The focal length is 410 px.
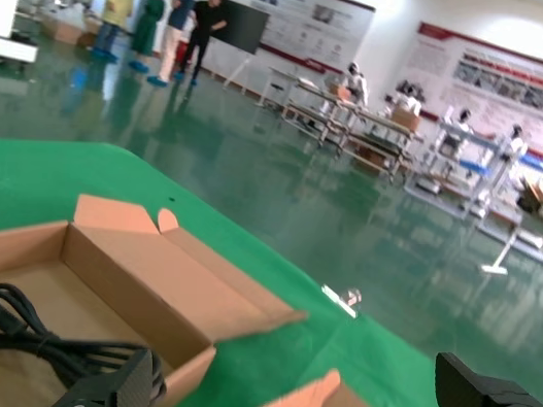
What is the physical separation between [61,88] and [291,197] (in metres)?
2.372

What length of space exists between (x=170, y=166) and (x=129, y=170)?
84.24 inches

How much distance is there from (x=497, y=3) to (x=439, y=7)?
689mm

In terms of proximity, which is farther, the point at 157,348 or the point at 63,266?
the point at 63,266

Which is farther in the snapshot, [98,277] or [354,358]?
[354,358]

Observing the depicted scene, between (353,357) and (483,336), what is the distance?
207.2 centimetres

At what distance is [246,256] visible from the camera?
0.691m

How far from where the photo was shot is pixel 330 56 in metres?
5.881

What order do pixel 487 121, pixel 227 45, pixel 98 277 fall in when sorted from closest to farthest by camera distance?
pixel 98 277 → pixel 487 121 → pixel 227 45

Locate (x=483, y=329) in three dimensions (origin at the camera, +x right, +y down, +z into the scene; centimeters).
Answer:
(123.3, 73.0, 231.0)

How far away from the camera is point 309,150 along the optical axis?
496.0 centimetres

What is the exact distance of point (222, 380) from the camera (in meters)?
0.428

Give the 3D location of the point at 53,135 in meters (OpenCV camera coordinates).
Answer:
(-1.452, -0.453, 2.694)

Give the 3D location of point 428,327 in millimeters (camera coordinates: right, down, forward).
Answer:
(826, 652, 2110)

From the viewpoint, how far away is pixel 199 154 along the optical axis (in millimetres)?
3413

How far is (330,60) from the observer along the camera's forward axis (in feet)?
19.287

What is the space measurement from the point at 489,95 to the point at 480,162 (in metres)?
0.879

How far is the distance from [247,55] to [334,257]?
187.09 inches

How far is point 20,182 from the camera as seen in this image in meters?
0.622

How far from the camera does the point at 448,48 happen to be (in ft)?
16.897

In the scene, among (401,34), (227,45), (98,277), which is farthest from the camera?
(227,45)

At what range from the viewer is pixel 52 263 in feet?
1.598

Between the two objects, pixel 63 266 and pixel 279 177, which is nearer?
pixel 63 266
